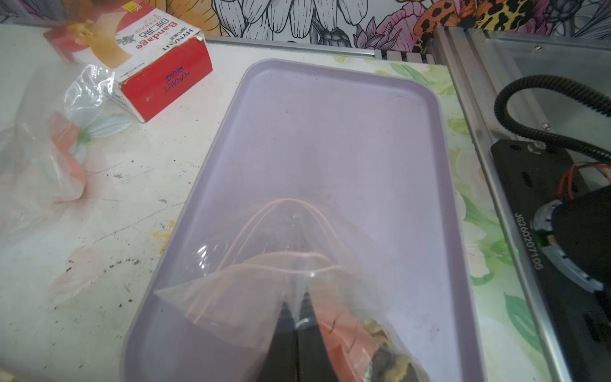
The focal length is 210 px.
**Question:** What's the distance to the surface at 534,200 from the camera position in centimeters?
**Answer:** 18.6 cm.

**Question:** Guess how far the lavender tray at 330,131 is from the lens. Report lengths in centimeters.
**Answer:** 22.8 cm.

**Question:** how far away is the surface at 128,194 from the camera in this shot
Report lengths in centimeters.
**Answer:** 19.4 cm.

